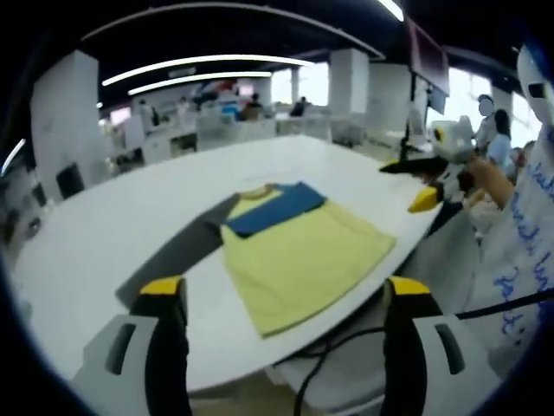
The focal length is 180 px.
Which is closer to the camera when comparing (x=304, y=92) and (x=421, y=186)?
(x=421, y=186)

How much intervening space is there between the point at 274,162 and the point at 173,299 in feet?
2.736

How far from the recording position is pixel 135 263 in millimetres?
317

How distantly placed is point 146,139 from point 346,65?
4410 mm

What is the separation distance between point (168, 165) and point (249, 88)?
491.6cm

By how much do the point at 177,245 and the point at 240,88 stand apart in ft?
17.919

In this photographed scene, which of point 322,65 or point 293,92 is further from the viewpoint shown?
point 293,92

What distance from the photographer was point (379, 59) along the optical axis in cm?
343.7

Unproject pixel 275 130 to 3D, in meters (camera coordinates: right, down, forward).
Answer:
(-0.121, -1.118, 2.700)

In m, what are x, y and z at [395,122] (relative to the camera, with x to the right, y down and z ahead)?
(3.031, -2.172, 3.986)

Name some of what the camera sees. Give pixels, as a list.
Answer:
- white table (104,235)

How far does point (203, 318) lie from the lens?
0.791 ft

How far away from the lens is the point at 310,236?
0.425 meters

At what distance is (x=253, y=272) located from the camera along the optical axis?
0.331 metres

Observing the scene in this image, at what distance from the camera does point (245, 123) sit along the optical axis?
236.9 cm

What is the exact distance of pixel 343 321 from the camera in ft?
0.813

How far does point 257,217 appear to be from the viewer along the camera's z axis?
483mm

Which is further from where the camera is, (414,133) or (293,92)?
(293,92)
